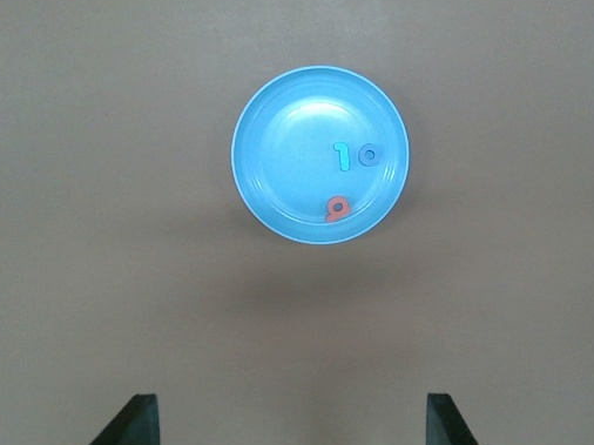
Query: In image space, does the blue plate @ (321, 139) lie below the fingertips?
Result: no
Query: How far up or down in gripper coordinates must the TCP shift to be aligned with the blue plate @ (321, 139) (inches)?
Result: 5.4 up
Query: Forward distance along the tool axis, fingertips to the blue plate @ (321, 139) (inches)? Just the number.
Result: 14.6
